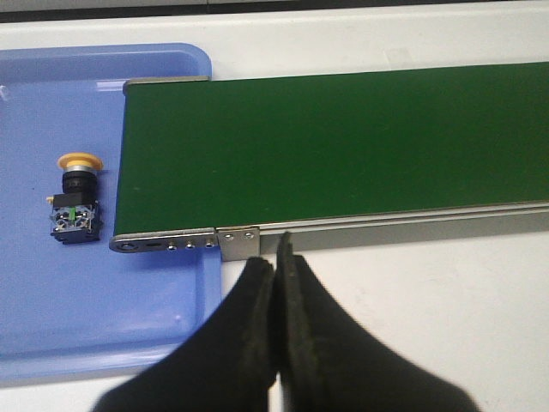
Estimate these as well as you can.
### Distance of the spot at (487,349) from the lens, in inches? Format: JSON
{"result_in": 13.6}

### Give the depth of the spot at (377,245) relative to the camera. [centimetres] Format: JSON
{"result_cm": 38.6}

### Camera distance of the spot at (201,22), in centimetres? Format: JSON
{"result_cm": 52.4}

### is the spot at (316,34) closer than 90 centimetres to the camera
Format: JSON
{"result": true}

